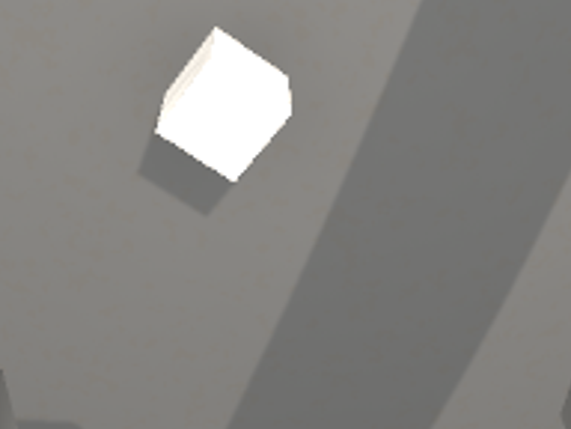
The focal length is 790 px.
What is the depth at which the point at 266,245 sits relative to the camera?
27.0cm

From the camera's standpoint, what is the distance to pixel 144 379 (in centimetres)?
30.2

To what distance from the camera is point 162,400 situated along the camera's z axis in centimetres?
30.8

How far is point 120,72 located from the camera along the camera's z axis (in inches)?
9.26
